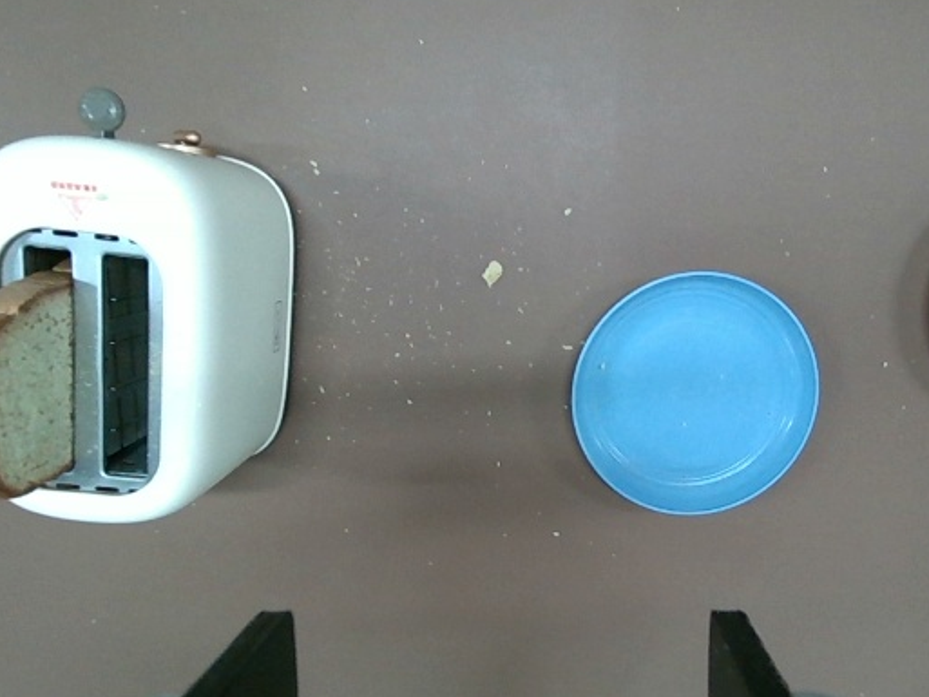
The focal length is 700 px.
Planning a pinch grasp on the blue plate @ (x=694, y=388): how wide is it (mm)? 197 mm
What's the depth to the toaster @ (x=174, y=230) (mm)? 383 mm
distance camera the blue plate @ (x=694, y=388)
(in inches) 22.6 in
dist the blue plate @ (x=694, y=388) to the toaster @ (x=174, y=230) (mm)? 388 mm
